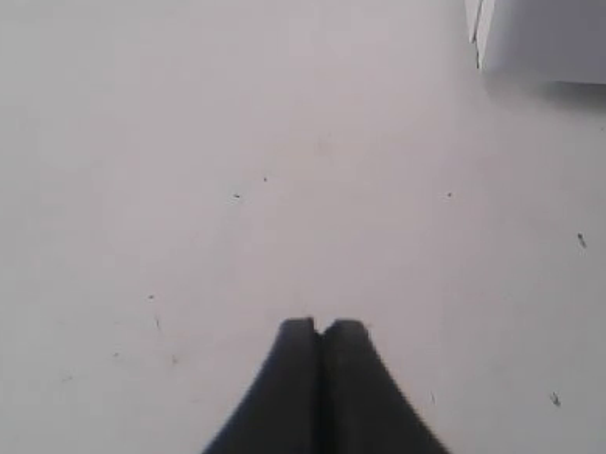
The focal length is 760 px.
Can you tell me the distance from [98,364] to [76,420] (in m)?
0.019

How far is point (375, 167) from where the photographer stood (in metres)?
0.310

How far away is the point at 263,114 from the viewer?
33.1 centimetres

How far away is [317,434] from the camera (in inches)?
3.58

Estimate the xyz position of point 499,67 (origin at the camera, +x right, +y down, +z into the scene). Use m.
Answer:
(0.086, -0.070, 0.332)

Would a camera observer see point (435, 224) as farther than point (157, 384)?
Yes

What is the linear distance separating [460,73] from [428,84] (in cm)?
1.9

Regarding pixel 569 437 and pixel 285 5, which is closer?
pixel 569 437

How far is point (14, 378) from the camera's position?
0.774ft

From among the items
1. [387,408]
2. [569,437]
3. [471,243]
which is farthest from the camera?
[471,243]

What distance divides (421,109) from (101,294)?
0.162 meters

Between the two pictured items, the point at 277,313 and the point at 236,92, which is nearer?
the point at 277,313

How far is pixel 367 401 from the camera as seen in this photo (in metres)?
0.092

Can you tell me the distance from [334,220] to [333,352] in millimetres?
185

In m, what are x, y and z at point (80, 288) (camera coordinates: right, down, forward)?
(-0.075, 0.020, 0.260)

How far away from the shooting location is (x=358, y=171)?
30.8 centimetres

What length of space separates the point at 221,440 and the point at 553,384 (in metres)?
0.182

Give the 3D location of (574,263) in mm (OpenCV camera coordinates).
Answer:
(98, 13, 278)

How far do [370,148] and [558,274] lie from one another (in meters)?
0.091

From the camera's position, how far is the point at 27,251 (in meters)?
0.271

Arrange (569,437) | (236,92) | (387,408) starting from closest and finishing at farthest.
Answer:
(387,408) < (569,437) < (236,92)

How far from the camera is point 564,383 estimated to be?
243 mm

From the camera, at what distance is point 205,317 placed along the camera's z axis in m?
0.254
